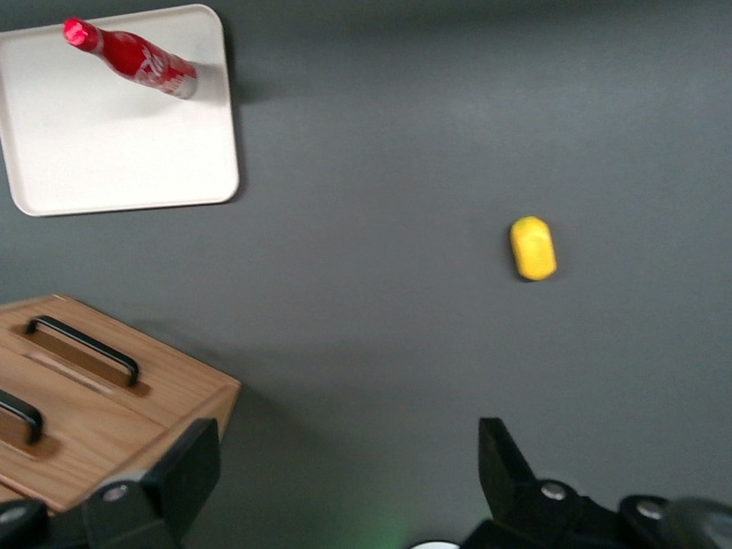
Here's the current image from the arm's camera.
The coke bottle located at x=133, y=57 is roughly 2.0 inches across.
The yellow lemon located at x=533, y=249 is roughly 2.0 inches across.
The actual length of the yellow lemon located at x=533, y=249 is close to 3.3 inches.
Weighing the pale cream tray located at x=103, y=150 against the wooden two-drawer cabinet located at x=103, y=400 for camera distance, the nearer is the wooden two-drawer cabinet.
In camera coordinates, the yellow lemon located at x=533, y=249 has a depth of 21.5 inches.
